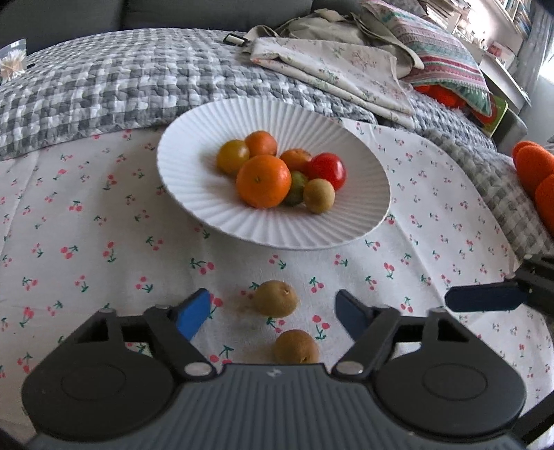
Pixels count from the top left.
[request] What depth would a depth sensor at the camera report for the point at (364, 112)?
[reply] 0.341 meters
[request] Please report the distance between the lens and the point at (233, 233).
[reply] 0.153 meters
[request] Need depth of the point at (333, 101) from the camera.
[reply] 0.344 meters
[request] At what distance from the camera does the point at (436, 130) appear?
[reply] 0.385 meters
[request] Find out if the point at (189, 91) is farther than 0.5 meters from the camera
[reply] no
[request] Please tell me the depth of the point at (327, 183) as seen from the camera.
[reply] 0.202 meters
[request] Estimate, in the real 3D scene, the distance from the point at (436, 130) to the point at (254, 287).
[reply] 0.444 meters
